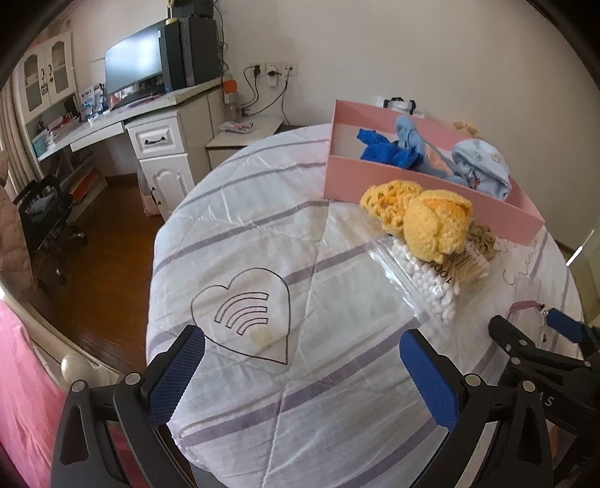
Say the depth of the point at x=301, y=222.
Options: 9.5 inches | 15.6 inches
9.5 inches
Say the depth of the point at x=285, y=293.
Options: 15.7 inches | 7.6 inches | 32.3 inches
7.6 inches
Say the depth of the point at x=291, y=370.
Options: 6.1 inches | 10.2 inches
6.1 inches
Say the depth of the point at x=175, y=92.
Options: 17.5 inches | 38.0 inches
38.0 inches
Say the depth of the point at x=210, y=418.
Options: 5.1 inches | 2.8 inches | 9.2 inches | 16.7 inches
5.1 inches
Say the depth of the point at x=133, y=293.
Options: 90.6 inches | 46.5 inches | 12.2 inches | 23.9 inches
46.5 inches
